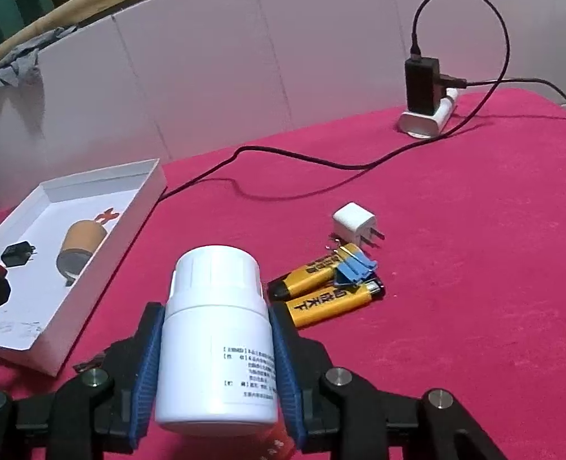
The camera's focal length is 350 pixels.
Operator: between the point at (25, 438) and the point at (100, 166) which is further from camera
a. the point at (25, 438) b. the point at (100, 166)
Robot: b. the point at (100, 166)
Operator: between the point at (341, 333) and the point at (49, 227) which is further from camera
a. the point at (49, 227) b. the point at (341, 333)
Robot: a. the point at (49, 227)
Operator: between the point at (336, 419) and the point at (304, 347) which is further from camera
a. the point at (304, 347) b. the point at (336, 419)
Robot: a. the point at (304, 347)
Operator: Depth of the point at (383, 179) from the viewer?
a. 9.6cm b. 15.0cm c. 36.3cm d. 23.3cm
Robot: c. 36.3cm
Operator: Distance of the point at (49, 227) relative to the point at (336, 419)?
a. 23.6cm b. 51.1cm
Robot: b. 51.1cm
